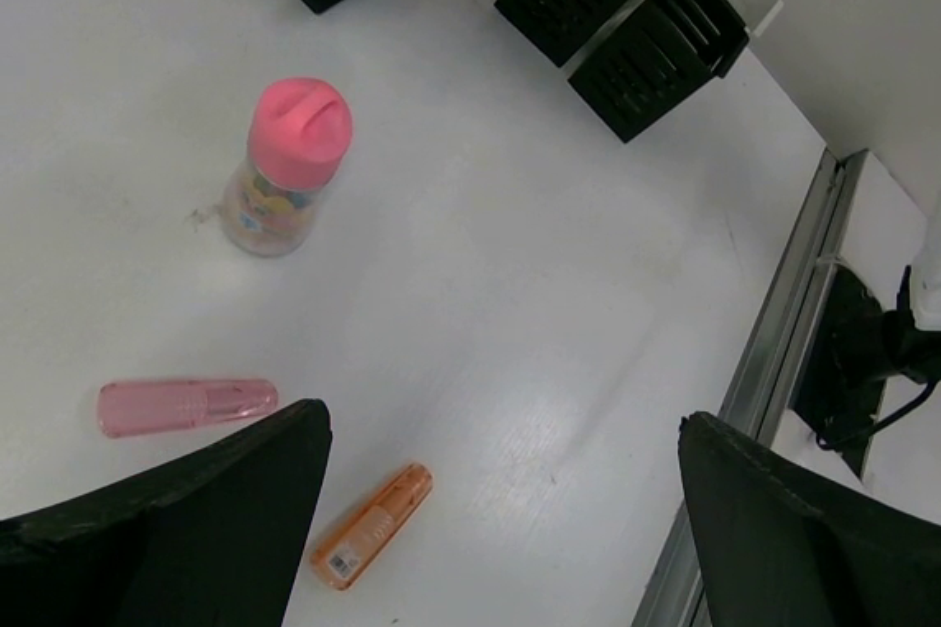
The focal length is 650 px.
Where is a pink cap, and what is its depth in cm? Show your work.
Pixel: (301, 120)
Edges: (288, 188), (313, 79)
Span in the image = √((313 - 288)² + (188 - 79)²) = 112 px
Physical span ≈ 5.0 cm
Depth = focal length · physical span / span in the image = 650 · 5.0 / 112 = 29.0 cm
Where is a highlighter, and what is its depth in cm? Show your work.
Pixel: (352, 547)
Edges: (321, 578), (428, 471)
Span in the image = √((428 - 321)² + (578 - 471)²) = 151 px
Physical span ≈ 8.5 cm
Depth = focal length · physical span / span in the image = 650 · 8.5 / 151 = 36.6 cm
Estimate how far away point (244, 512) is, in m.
0.108
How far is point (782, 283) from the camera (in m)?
0.646
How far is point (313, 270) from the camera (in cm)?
39.7
